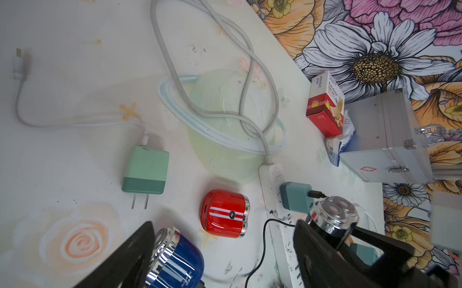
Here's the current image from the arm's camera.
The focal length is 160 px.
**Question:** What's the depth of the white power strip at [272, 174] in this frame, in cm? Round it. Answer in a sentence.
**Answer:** From the viewpoint of this photo, the white power strip at [272, 174] is 29cm away.

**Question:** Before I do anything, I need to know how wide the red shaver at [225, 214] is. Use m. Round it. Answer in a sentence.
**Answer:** To fit around the red shaver at [225, 214], the fingers should spread 0.07m.

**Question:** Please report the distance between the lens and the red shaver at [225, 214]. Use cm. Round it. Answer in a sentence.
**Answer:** The camera is separated from the red shaver at [225, 214] by 21cm.

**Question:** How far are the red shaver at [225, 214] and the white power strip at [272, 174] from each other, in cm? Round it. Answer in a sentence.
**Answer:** A straight line from the red shaver at [225, 214] to the white power strip at [272, 174] would be 12cm long.

